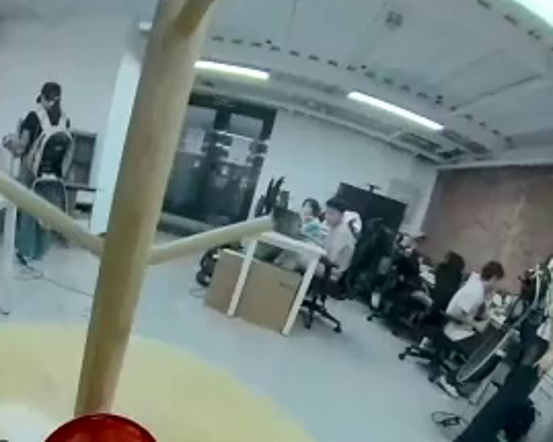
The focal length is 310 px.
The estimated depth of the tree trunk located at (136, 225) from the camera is 4.8 in.
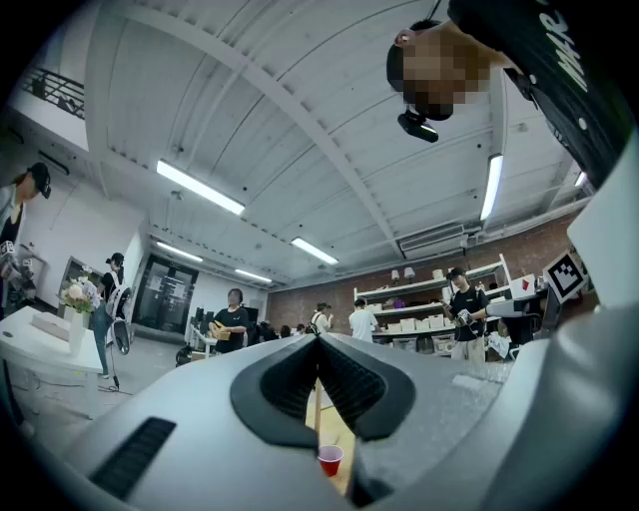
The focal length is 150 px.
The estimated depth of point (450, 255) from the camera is 111.7 in.
